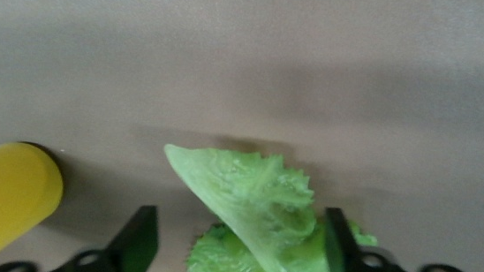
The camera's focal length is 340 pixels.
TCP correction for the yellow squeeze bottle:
10.7 cm to the left, 2.0 cm up
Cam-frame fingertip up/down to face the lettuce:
down
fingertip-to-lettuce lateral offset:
0.8 cm to the right
